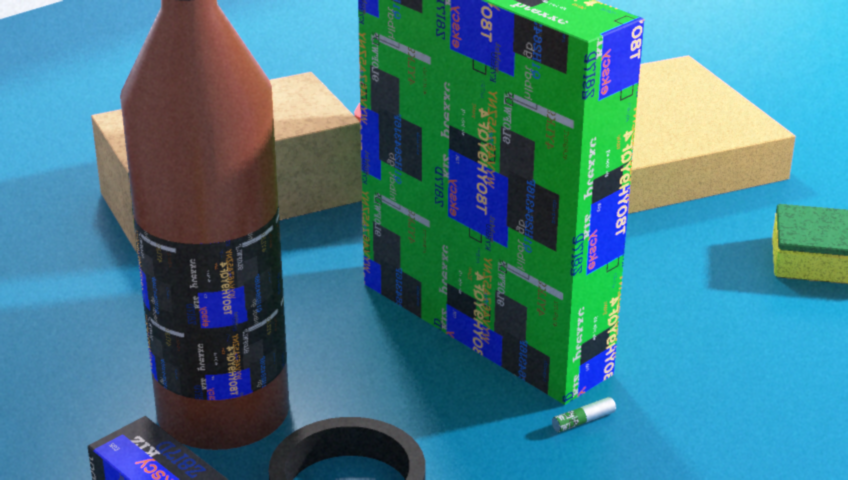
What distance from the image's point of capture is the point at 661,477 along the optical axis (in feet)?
3.091

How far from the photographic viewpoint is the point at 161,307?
917 millimetres

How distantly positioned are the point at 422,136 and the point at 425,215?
0.060 metres

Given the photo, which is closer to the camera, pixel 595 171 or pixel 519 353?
pixel 595 171

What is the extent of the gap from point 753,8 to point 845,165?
34.1cm

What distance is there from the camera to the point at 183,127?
84.2cm

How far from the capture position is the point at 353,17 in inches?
61.22

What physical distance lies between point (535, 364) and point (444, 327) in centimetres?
8.9

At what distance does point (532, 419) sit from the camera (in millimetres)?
991

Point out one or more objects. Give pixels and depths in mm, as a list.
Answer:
- battery [583,414]: 981 mm

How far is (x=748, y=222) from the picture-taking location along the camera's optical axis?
1207 mm

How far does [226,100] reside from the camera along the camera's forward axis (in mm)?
847

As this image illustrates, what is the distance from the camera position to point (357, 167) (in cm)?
121.5

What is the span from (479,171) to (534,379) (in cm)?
14.9

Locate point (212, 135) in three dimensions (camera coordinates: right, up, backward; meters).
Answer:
(-0.119, 0.059, -0.847)

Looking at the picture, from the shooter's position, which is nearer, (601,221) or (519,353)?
(601,221)

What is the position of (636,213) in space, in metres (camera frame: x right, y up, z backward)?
(0.172, 0.021, -1.218)

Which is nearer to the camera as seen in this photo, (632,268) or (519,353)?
(519,353)
